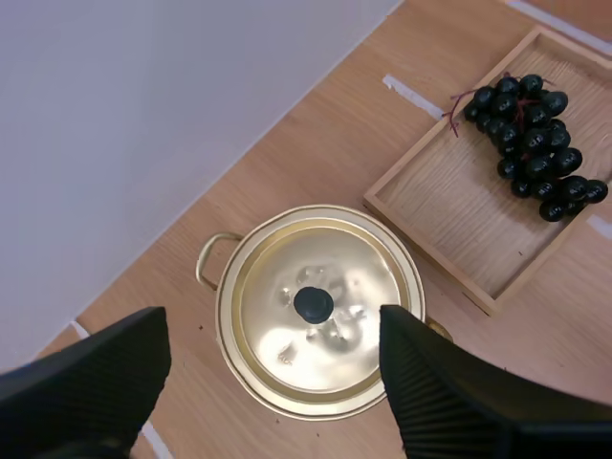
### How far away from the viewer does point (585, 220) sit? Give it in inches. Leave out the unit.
11.8

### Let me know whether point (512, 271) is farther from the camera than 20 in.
No

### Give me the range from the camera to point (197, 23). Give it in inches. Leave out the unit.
11.4

